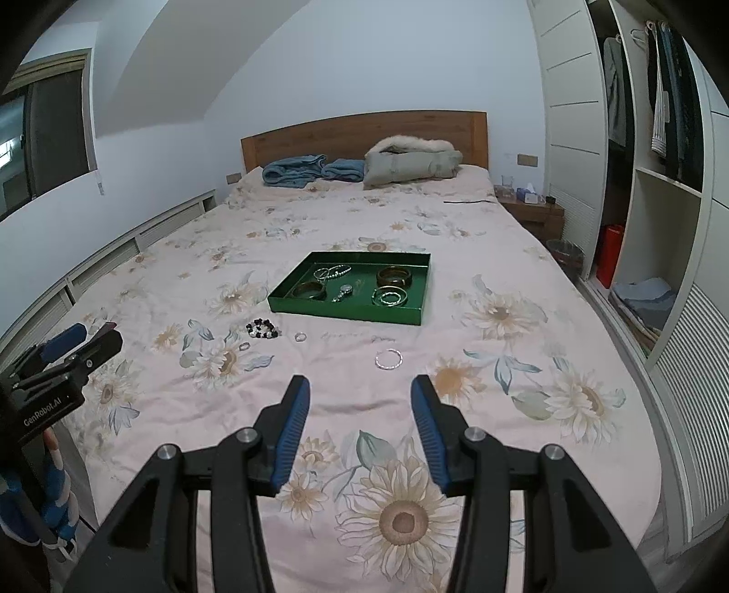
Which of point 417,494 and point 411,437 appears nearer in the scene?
point 417,494

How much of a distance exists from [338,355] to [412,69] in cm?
198.3

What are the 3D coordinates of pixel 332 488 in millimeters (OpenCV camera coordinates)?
(-31, 194, 255)

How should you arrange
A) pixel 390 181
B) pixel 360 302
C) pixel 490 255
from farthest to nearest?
1. pixel 390 181
2. pixel 490 255
3. pixel 360 302

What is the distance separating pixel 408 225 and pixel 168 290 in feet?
2.625

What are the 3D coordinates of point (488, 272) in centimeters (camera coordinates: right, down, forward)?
(28.4, -7.8, 57.6)

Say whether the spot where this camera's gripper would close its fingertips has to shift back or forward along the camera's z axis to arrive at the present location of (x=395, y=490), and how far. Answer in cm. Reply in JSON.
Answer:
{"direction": "forward", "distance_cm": 11.5}

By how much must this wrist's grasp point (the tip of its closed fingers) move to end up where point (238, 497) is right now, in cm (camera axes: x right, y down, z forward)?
(-3.0, 0.9, -7.8)

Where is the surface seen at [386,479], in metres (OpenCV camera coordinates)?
(0.027, 0.182, 0.256)

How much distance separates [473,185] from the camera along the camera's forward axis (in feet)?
4.253

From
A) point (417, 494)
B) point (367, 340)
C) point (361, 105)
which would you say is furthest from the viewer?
point (361, 105)

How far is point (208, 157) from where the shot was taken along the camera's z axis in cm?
200.1

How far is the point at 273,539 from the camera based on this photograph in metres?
0.203

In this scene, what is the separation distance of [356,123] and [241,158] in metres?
1.038

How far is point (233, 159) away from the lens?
199.4cm

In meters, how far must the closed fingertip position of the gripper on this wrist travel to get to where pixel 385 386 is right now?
0.248

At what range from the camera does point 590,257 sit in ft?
3.741

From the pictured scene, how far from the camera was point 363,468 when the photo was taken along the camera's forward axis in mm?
272

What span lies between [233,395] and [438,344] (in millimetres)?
319

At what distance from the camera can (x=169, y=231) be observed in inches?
69.81

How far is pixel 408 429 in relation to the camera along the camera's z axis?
0.999 feet

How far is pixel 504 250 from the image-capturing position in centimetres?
67.3

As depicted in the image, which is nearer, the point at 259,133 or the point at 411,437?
the point at 411,437

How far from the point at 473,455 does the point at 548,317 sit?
0.470 meters

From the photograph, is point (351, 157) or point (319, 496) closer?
point (319, 496)

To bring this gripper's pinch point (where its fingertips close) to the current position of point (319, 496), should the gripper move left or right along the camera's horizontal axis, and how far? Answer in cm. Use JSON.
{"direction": "left", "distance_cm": 4.5}

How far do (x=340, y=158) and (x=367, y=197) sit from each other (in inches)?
29.26
